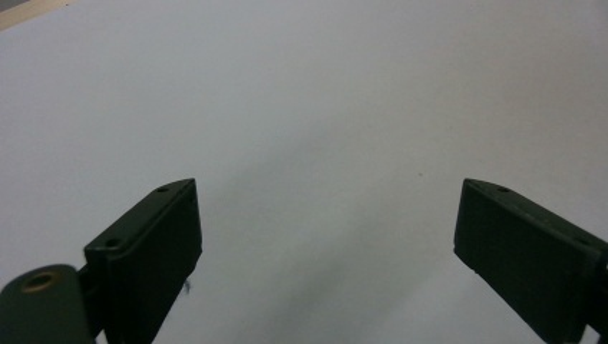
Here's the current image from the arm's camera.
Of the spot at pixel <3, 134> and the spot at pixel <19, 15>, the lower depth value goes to the spot at pixel <3, 134>.
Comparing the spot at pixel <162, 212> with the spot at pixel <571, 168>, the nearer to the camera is the spot at pixel <162, 212>.
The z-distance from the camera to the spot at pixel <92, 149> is twenty-two centimetres.
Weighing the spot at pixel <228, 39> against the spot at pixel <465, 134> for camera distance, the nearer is the spot at pixel <465, 134>.
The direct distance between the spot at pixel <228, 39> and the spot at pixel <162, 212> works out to twenty-three centimetres.
